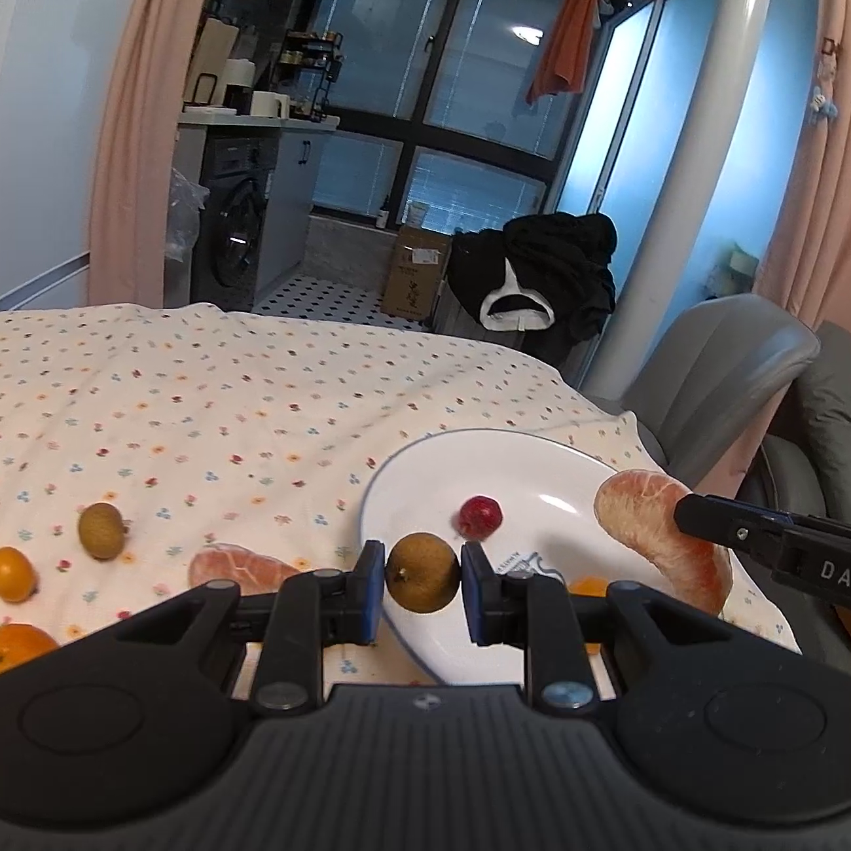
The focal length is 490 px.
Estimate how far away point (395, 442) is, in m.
0.34
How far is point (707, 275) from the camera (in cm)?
109.8
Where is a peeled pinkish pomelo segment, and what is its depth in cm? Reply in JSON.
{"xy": [260, 574], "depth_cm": 20.1}
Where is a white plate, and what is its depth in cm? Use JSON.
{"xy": [544, 486], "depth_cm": 30.9}
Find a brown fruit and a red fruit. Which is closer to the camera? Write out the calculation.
Brown fruit: at (421, 565), depth ≈ 13.8 cm
Red fruit: at (479, 518), depth ≈ 26.4 cm
Depths: 13.8 < 26.4
Answer: brown fruit
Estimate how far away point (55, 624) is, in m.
0.16
